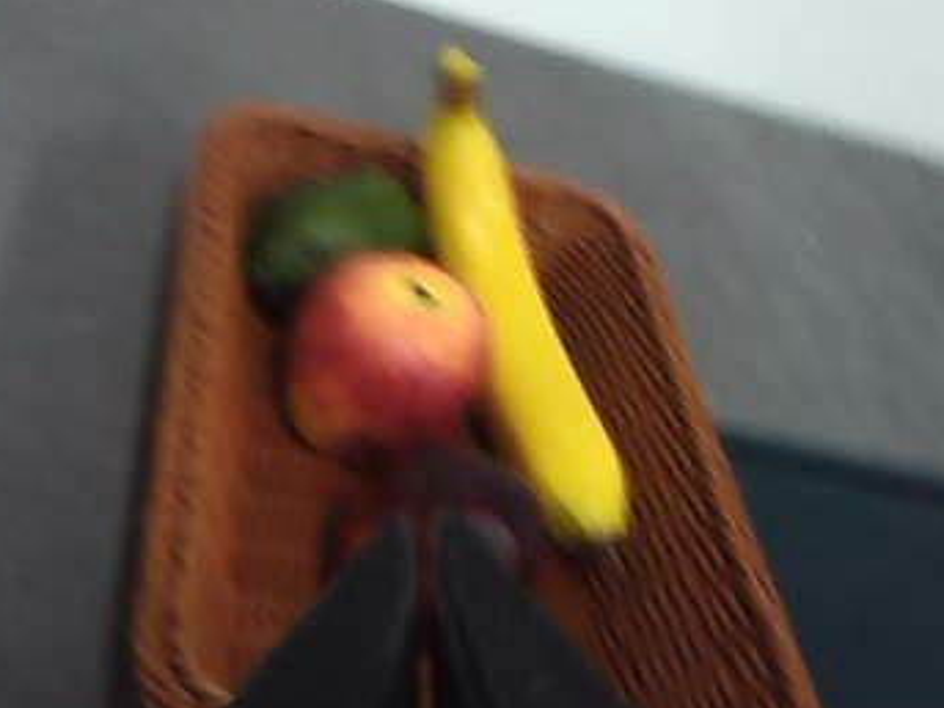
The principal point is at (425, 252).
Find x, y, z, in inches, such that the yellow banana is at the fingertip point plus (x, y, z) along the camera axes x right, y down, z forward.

1.7, 1.3, 12.2

